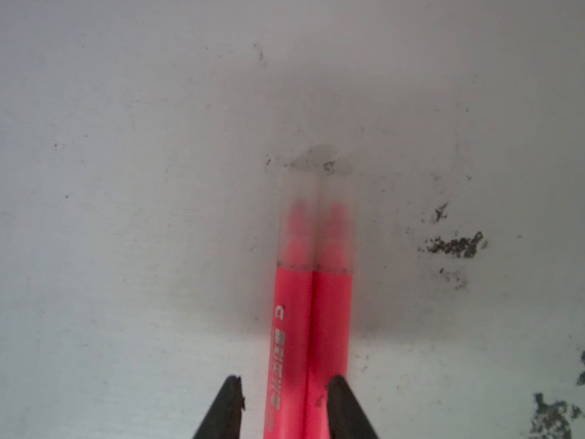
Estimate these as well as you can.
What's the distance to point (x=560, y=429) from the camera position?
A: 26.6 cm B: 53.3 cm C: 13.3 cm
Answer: C: 13.3 cm
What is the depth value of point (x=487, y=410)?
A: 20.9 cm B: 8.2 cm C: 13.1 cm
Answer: C: 13.1 cm
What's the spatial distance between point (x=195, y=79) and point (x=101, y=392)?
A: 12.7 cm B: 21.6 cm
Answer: A: 12.7 cm
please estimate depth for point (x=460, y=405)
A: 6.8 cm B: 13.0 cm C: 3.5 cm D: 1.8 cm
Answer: B: 13.0 cm
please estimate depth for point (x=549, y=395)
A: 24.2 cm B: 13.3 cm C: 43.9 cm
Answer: B: 13.3 cm
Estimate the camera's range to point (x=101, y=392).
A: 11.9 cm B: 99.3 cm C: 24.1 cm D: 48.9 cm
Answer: A: 11.9 cm
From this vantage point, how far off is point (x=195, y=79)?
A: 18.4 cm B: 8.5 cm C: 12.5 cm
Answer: C: 12.5 cm
